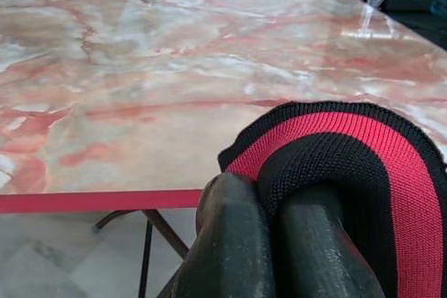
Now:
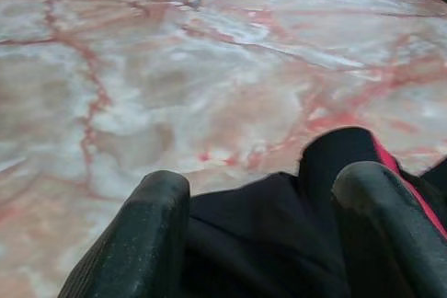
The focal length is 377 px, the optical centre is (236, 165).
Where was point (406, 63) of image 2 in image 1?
[295, 16]
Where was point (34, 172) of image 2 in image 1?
[55, 57]
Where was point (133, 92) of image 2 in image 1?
[110, 28]
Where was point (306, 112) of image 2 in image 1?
[222, 35]
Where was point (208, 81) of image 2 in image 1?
[159, 23]
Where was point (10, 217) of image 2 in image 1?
[48, 70]
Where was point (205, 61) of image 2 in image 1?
[157, 15]
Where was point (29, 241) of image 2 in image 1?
[61, 77]
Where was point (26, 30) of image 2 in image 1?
[23, 0]
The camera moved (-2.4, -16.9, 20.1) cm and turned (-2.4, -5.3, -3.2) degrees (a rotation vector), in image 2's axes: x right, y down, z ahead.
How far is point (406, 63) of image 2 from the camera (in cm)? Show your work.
In image 1: (295, 16)
Lens distortion: small
With the camera's turn undone = (295, 16) rotated by (2.4, 5.3, 3.2) degrees = (342, -1)
Disparity in x = 342 − 406 = -64 px
Pixels from centre = 342 − 236 = 106 px
Depth = (focal length × move right − pixels from centre × move ahead) / disparity = (377 × (-2.4) − 106 × 20.1) / (-64) = (-904.8 − 2130.6) / (-64) = -3035.4 / (-64) = 47.4 cm
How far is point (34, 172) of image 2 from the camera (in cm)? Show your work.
In image 1: (55, 57)
Lens distortion: small
With the camera's turn undone = (55, 57) rotated by (2.4, 5.3, 3.2) degrees = (101, 35)
Disparity in y = 35 − 172 = -137 px
Pixels from centre = 35 − 165 = -130 px
Depth = (focal length × move down − pixels from centre × move ahead) / disparity = (377 × (-16.9) − (-130) × 20.1) / (-137) = (-6371.3 − (-2613)) / (-137) = -3758.3 / (-137) = 27.4 cm
